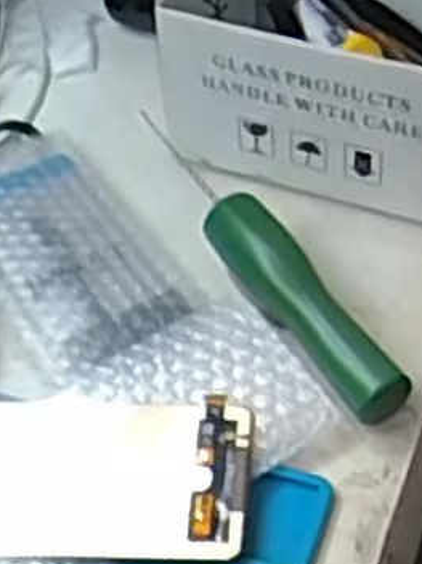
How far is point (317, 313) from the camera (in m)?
0.504
